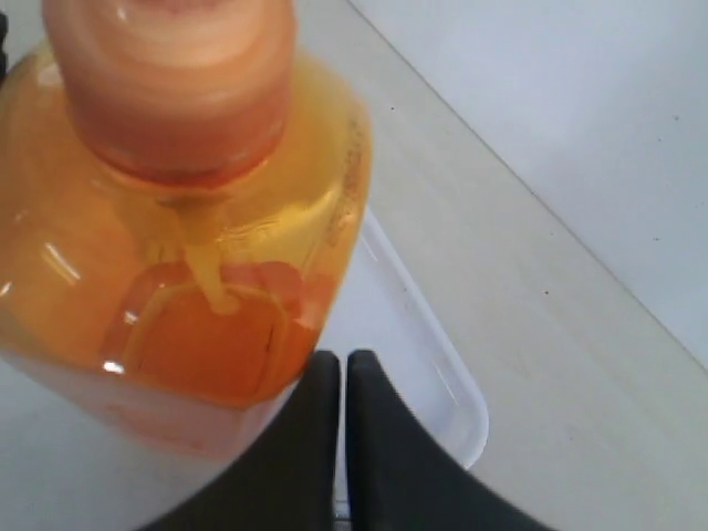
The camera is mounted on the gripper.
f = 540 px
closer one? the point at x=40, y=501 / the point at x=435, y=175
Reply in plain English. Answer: Pretty sure it's the point at x=40, y=501.
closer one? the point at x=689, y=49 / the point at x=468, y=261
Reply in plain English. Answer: Pretty sure it's the point at x=689, y=49.
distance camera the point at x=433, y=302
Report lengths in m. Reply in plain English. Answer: The depth is 0.321 meters.
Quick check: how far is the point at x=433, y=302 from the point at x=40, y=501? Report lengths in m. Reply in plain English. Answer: It's about 0.215 meters.
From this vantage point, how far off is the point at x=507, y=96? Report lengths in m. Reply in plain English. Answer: 0.359 meters or so.
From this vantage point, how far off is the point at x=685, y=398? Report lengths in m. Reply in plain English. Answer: It's 0.325 meters away.
